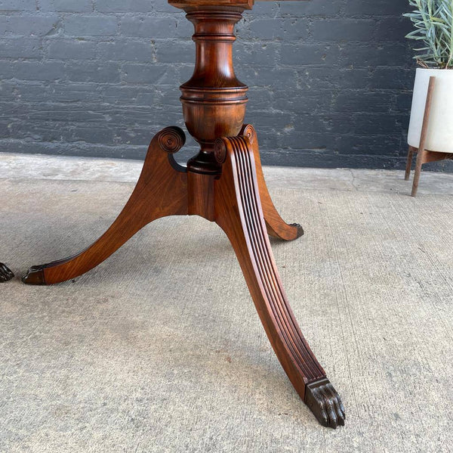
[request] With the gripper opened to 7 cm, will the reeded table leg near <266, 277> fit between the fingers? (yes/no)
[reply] Yes.
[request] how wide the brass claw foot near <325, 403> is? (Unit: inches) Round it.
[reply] 2 in.
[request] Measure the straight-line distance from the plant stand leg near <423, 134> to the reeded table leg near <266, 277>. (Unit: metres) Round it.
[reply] 1.09 m.
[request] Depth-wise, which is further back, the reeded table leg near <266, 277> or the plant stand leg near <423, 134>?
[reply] The plant stand leg.
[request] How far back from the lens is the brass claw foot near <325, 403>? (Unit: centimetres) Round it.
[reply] 124 cm.
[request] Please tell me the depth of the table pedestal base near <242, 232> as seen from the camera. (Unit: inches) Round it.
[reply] 54 in.
